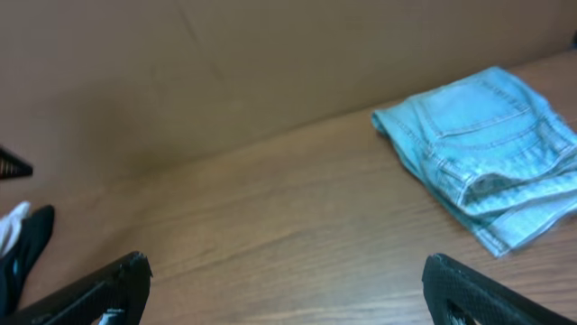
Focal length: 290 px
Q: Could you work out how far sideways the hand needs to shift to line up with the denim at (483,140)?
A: right by 11.1 in
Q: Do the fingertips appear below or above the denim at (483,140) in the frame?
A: below
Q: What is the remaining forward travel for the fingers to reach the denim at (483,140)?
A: 12.7 in
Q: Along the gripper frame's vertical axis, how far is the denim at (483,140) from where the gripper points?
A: down by 2.9 in
